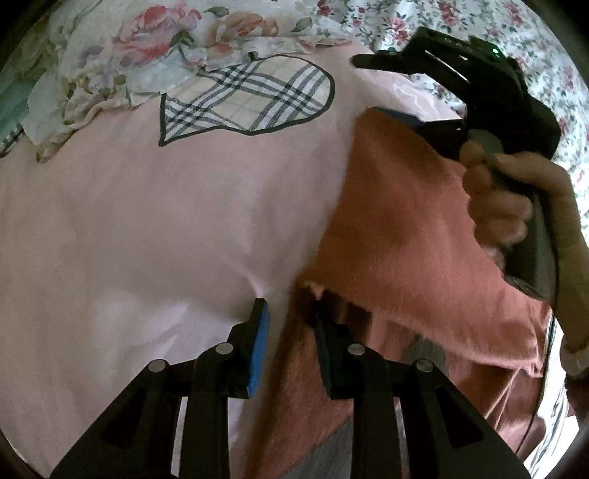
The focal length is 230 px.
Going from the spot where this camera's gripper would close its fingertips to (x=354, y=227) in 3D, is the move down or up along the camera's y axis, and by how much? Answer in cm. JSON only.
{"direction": "up", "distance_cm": 4.8}

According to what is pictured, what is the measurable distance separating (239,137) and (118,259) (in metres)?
0.129

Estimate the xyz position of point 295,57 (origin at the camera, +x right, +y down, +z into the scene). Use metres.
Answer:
(0.007, -0.228, 0.202)

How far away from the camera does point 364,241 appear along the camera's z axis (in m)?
0.138

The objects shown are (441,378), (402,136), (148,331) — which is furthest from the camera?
(402,136)

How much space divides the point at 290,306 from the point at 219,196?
0.084 meters

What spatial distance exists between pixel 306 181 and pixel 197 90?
15.8 centimetres

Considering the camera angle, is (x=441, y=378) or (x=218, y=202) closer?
(x=441, y=378)

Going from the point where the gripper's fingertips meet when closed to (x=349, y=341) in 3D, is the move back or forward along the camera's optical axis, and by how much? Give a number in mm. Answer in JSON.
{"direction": "back", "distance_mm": 43}

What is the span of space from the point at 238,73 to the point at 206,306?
23.8cm

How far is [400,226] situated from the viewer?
142 mm

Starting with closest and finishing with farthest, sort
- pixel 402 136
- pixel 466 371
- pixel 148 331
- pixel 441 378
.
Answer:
pixel 441 378
pixel 148 331
pixel 466 371
pixel 402 136

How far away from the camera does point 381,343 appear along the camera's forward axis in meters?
0.125

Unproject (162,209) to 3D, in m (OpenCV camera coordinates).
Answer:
(-0.083, -0.025, 0.130)

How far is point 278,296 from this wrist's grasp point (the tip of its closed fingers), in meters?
0.009

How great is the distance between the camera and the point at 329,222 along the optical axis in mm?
156

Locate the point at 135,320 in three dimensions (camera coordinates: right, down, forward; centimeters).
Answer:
(-8.8, 4.1, 10.3)

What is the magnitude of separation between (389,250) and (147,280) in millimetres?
148

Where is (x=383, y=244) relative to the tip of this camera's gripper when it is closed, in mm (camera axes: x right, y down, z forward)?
(60, -37, 5)

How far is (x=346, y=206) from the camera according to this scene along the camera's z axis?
15.7 centimetres

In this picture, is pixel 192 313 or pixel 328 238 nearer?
pixel 192 313

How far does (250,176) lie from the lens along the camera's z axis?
155 millimetres

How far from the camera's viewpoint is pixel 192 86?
0.181m

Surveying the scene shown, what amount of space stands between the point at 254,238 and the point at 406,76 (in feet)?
1.249

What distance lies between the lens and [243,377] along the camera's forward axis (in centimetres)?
6.9

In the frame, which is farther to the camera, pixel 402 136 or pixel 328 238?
pixel 402 136

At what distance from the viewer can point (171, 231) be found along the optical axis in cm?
12.7
